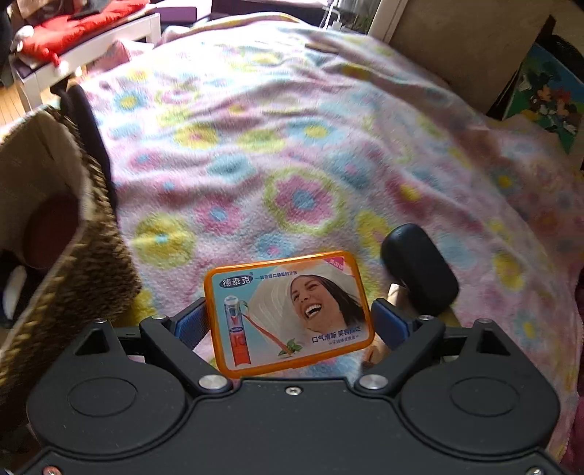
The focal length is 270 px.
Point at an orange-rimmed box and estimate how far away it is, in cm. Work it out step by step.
Location: (295, 312)
Opposite edges: (279, 260), (298, 367)
Apparent size = √((298 - 279)² + (367 - 260)²) = 109 px
Actual size ≈ 5.6 cm
Distance from the camera = focal length · actual size / apparent size = 270 · 5.6 / 109 = 13.9 cm
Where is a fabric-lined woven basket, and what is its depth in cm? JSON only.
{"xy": [94, 281], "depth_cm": 10.7}
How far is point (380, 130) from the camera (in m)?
0.33
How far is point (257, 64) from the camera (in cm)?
41.8
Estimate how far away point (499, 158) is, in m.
0.39
